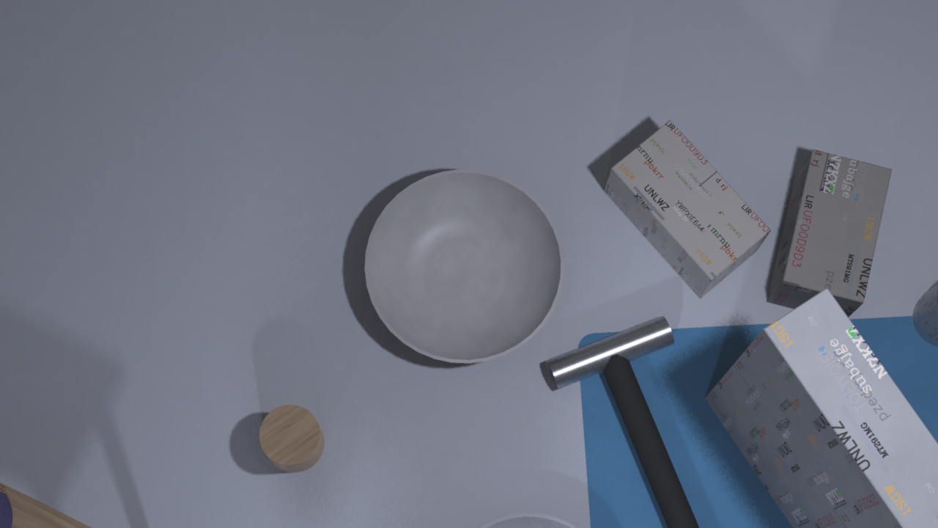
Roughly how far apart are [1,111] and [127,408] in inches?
11.85

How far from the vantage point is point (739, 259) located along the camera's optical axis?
1.487 meters

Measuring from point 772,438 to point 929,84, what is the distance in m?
0.409

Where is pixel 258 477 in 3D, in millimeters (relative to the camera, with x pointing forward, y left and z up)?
(1487, 182, -185)

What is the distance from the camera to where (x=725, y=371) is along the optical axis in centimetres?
151.2

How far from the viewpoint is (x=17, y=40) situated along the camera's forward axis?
1.582 m

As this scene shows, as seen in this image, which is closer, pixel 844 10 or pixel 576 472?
pixel 576 472

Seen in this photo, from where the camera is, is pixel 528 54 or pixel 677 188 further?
pixel 528 54

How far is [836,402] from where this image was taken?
3.947 ft

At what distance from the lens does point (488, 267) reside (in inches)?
60.20

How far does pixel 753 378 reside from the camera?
4.321 feet

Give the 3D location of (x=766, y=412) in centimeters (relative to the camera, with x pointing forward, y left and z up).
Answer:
(134.0, -23.2, -11.6)

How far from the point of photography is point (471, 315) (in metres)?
1.518

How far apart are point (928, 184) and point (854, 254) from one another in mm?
146

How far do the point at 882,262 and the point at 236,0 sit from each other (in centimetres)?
63.6

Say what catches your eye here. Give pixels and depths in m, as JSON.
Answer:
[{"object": "bowl", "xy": [464, 266], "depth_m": 1.529}, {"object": "cylinder", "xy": [292, 438], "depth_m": 1.445}]

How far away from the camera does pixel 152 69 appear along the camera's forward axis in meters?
1.576
